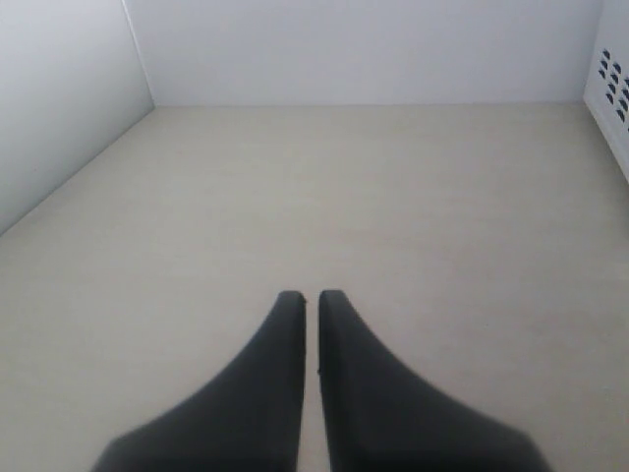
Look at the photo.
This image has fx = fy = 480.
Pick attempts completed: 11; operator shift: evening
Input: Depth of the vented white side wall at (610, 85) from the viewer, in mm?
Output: 471 mm
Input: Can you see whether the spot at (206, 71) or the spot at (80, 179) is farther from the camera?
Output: the spot at (206, 71)
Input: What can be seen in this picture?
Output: A bare beige surface, pale walls around it, a panel with dark slots at the right edge, and two black gripper fingers.
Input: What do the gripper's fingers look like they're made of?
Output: Black plastic or rubber
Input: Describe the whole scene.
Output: The camera looks over a flat, empty beige surface bordered by pale walls at the back and sides. A white panel with small dark slots shows at the right edge. Two dark gripper fingers reach in from the bottom, with nothing between them.
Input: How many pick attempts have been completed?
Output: 11 pick attempts have been completed.
